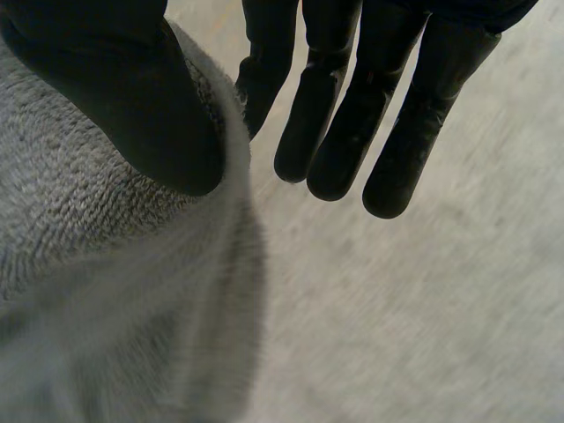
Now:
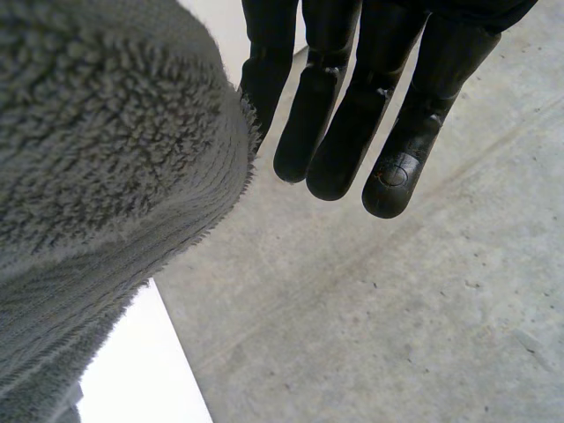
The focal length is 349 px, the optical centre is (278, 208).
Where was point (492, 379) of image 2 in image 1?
[428, 250]
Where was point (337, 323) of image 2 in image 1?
[277, 239]
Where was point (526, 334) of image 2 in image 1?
[452, 201]
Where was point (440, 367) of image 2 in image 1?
[380, 253]
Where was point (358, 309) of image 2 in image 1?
[294, 220]
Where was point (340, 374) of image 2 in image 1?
[289, 286]
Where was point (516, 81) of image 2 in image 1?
out of view
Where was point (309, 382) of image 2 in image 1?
[261, 302]
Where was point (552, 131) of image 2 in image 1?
out of view
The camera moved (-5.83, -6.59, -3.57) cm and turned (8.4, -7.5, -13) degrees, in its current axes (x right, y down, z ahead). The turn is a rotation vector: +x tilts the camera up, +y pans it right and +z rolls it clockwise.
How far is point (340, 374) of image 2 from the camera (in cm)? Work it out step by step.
Match in image 1: (289, 286)
Lens distortion: small
Without the rotation = (289, 286) rotated by (-8.4, 7.5, 13) degrees = (311, 348)
Shift in x = 311 - 340 = -29 px
Pixels from centre = 311 - 278 = 33 px
Depth = (focal length * move right - pixels from centre * move ahead) / shift = (349 * (-5.83) - 33 * (-3.57)) / (-29) = (-2034.67 - (-117.81)) / (-29) = -1916.86 / (-29) = 66.1 cm
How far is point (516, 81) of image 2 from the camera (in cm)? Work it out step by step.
Match in image 1: out of view, so can't triangulate
Depth by eye ≈ 76.1 cm
